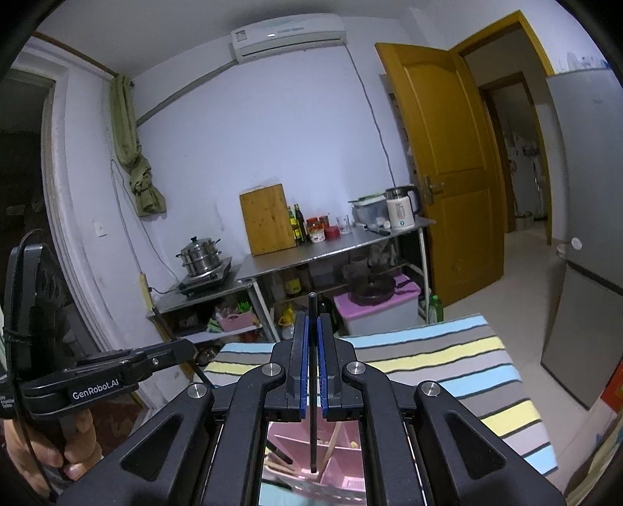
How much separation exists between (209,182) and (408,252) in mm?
1485

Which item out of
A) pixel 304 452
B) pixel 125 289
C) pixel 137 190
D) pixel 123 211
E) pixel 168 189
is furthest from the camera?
pixel 168 189

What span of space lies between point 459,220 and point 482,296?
2.135ft

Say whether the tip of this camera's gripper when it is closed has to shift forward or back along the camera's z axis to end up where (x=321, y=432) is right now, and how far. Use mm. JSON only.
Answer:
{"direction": "forward", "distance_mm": 125}

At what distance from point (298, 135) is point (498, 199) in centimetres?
160.6

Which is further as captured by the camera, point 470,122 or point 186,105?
point 186,105

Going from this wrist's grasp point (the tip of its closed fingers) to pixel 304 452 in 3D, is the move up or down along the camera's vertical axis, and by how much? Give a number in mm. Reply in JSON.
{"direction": "down", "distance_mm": 194}

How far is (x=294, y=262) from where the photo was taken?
125.2 centimetres

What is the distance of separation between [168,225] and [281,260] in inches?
36.64

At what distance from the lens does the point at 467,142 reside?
126.0 cm

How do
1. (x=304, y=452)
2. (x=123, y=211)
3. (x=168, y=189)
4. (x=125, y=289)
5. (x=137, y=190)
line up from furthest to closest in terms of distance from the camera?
1. (x=168, y=189)
2. (x=137, y=190)
3. (x=123, y=211)
4. (x=125, y=289)
5. (x=304, y=452)

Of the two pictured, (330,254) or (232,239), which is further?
(232,239)

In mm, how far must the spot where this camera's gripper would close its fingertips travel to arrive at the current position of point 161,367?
115

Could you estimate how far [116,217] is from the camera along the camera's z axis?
1108 millimetres

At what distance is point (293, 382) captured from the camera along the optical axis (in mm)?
76

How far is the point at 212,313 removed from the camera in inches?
55.26

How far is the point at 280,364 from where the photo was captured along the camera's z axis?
82 mm

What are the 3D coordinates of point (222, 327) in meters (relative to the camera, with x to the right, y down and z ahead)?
(-0.511, 0.386, 1.297)

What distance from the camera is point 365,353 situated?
515mm

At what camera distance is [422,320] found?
1.470 meters

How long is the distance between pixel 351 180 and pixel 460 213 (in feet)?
2.641

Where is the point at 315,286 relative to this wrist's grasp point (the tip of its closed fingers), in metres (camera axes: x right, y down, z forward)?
(0.033, 0.135, 1.509)

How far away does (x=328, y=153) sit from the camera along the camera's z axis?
5.052 feet

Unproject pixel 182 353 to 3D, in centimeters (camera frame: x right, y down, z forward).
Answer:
(-10.0, 7.1, 15.7)

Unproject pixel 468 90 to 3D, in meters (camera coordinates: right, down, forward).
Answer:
(1.174, -1.271, 1.135)

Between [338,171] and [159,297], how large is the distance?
1512 mm

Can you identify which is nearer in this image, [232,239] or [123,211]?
[123,211]
